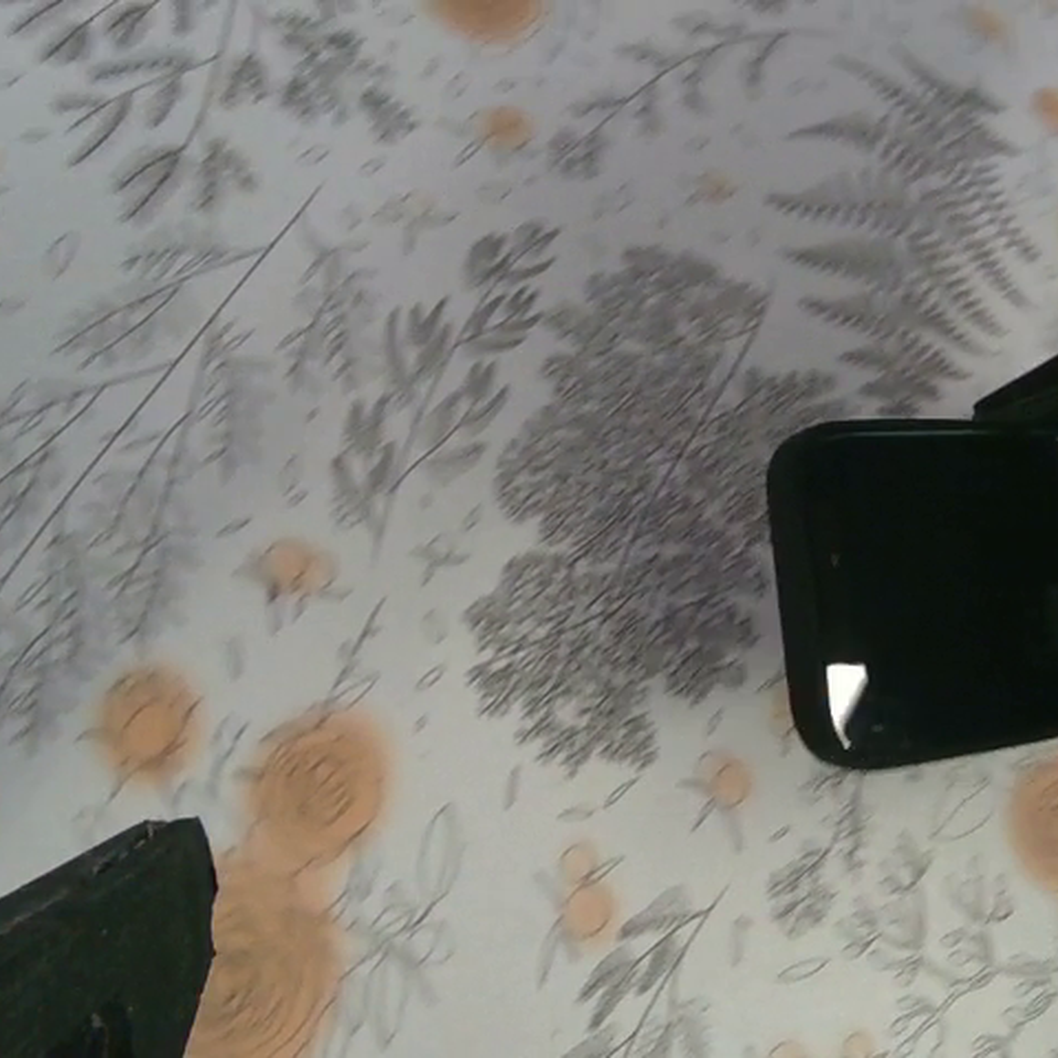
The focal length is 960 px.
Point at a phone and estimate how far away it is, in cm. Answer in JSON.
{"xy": [997, 611], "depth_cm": 20.8}
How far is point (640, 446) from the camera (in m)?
0.263
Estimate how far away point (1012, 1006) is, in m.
0.249
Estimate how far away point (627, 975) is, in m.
0.221
